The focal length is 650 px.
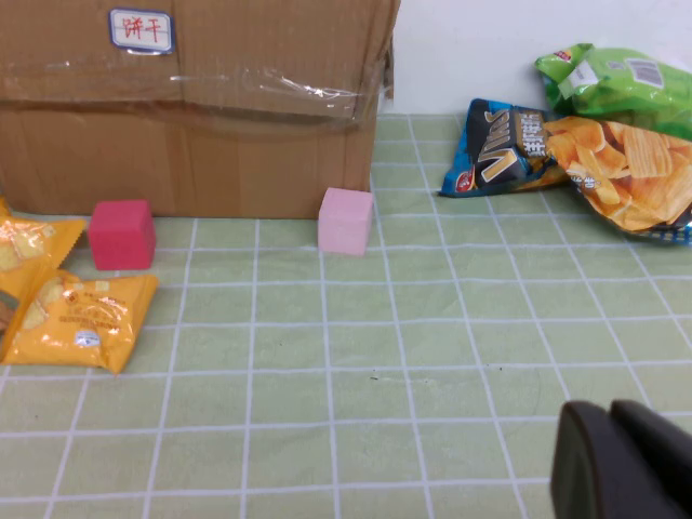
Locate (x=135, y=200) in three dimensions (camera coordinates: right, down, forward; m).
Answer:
(-0.153, -0.054, 0.485)

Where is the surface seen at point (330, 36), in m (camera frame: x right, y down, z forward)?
(-0.009, -0.152, 0.422)

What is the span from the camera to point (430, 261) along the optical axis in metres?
0.52

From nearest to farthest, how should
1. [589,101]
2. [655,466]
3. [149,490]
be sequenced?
[655,466], [149,490], [589,101]

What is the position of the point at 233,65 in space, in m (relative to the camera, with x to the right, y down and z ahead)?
(-0.072, -0.137, 0.431)

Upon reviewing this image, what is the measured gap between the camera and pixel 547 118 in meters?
0.65

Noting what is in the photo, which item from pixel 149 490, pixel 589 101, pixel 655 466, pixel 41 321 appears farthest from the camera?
pixel 589 101

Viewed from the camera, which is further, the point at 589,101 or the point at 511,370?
the point at 589,101

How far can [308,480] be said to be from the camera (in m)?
0.37

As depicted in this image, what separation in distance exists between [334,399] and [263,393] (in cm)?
4.5

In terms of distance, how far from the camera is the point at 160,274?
0.48 meters

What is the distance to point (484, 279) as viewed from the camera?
0.51 m

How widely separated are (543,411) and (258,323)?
0.20 metres

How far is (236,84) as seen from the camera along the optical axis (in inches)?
17.34

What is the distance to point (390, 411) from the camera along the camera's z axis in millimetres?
406

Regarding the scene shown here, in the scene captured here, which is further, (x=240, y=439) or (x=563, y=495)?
(x=240, y=439)

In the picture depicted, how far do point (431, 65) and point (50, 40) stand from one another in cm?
38.2

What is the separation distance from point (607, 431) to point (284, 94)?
385 millimetres

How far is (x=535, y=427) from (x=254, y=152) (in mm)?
274

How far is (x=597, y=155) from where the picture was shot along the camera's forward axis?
0.57 metres

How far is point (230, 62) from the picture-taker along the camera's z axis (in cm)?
43.0

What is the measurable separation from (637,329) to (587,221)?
0.13m

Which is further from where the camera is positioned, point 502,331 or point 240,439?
point 502,331
